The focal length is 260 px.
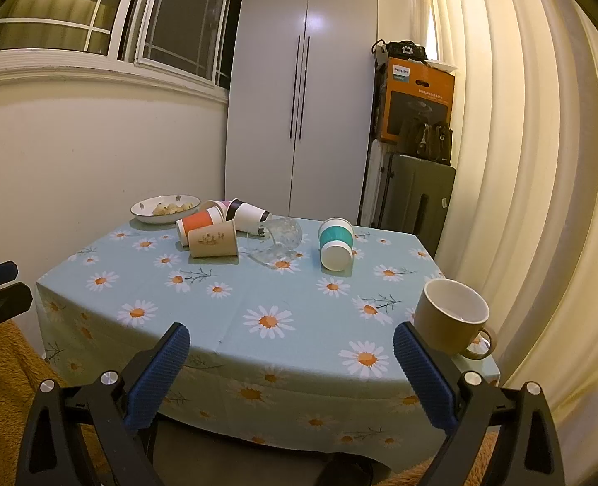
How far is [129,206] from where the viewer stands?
909 mm

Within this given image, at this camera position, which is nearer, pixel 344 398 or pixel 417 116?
pixel 344 398

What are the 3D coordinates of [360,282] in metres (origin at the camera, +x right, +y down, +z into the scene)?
(0.109, 0.068, 0.435)

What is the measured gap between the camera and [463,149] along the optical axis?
1074mm

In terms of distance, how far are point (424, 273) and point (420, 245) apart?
166mm

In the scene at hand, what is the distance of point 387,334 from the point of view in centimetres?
31.5

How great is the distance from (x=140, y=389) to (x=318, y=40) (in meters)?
1.987

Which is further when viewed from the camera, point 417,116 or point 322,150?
point 322,150

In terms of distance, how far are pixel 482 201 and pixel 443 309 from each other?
3.121 ft

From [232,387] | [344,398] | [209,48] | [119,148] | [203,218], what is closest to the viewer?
[344,398]

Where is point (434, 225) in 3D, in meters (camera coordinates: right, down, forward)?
(0.753, -0.104, 1.269)

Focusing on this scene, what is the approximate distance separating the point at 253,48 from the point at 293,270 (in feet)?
5.919

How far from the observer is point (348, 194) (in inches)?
70.84

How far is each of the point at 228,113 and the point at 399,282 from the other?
5.720 ft

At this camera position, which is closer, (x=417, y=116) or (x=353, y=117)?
(x=417, y=116)

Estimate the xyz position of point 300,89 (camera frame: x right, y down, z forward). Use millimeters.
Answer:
(22, -1068, 1542)

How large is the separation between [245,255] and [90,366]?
0.400 meters

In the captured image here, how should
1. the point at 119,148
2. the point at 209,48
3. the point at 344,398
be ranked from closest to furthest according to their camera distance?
1. the point at 344,398
2. the point at 119,148
3. the point at 209,48

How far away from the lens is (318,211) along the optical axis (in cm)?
187.8

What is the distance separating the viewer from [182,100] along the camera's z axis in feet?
3.681

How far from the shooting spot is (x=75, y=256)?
39.8cm

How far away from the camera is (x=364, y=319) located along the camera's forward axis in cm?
34.3

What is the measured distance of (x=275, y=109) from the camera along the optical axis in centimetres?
161.7
